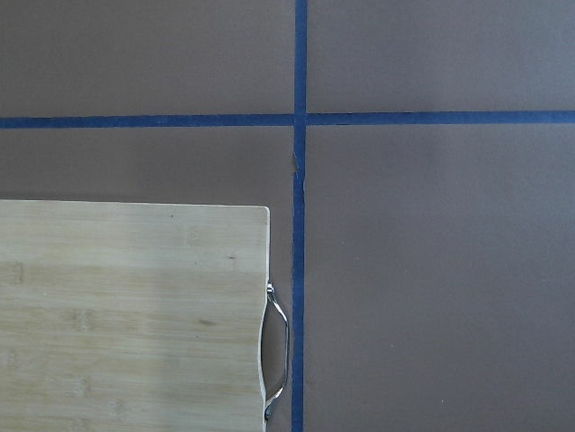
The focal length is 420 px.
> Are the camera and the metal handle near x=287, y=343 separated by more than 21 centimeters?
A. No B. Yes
B
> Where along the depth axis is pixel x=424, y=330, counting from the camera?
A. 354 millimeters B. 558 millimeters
A
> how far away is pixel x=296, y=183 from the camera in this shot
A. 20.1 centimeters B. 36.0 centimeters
B
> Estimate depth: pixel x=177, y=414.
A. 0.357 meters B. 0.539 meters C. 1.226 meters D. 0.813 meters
A
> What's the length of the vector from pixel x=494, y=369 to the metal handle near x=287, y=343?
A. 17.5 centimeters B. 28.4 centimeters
A
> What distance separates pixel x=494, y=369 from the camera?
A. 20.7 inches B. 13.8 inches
B
